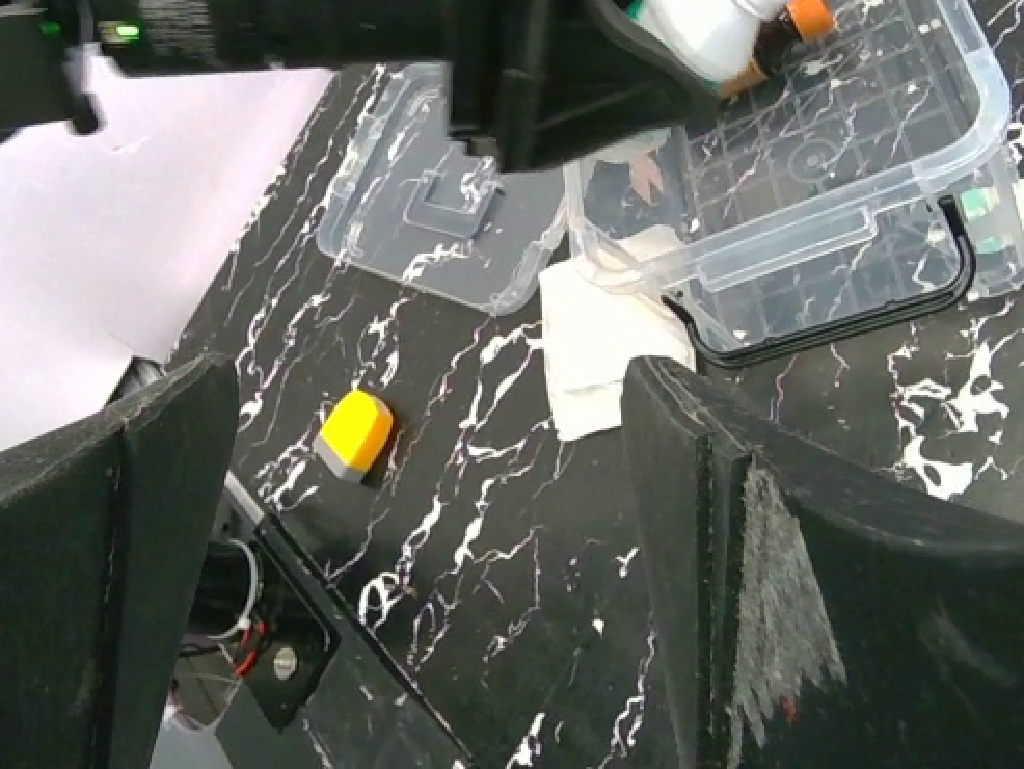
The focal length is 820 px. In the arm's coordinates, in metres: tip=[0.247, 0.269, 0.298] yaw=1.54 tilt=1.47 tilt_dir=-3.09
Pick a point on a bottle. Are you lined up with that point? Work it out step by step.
Bottle: pixel (705, 11)
Going straight down, the gripper lands at: (871, 595)
Gap right in the image ≈ 0.039 m, after correcting for the viewing angle (in raw pixels, the point is left of the landing spot)
Gap up in the image ≈ 0.159 m
Image right, in the arm's axes = (cos(yaw), sin(yaw)) = (cos(1.54), sin(1.54)) = (0.031, 1.000)
Image up, in the arm's axes = (-sin(yaw), cos(yaw)) = (-1.000, 0.031)
Move = gap right × image right + gap up × image up = 0.039 × (0.031, 1.000) + 0.159 × (-1.000, 0.031) = (-0.158, 0.044) m
Goal = tip + move = (0.247, 0.269) + (-0.158, 0.044) = (0.089, 0.313) m
Distance to move = √((-0.158)² + 0.044²) = 0.164 m
Lined up (within 0.02 m)? 0.164 ≥ 0.02, so no
